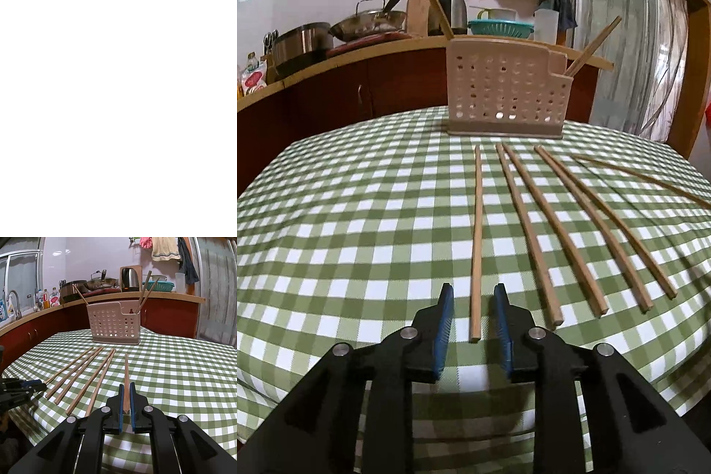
The range from the camera to the surface at column 210, row 423 is 4.1 inches.
The camera sees the surface at column 129, row 454 at a depth of 3.9 inches.
Comparing how far the surface at column 197, row 349 and the surface at column 194, row 286 are from the camera, the nearer is the surface at column 197, row 349.
From the surface at column 114, row 421 to the surface at column 132, row 369 it is 7.7 inches.
Looking at the surface at column 120, row 295 and the surface at column 114, row 421, the camera sits closer to the surface at column 114, row 421.
By my estimate, the surface at column 132, row 369 is 10.1 inches from the camera.
Taking depth into account, the surface at column 197, row 349 and the surface at column 194, row 286 are 37.9 inches apart.
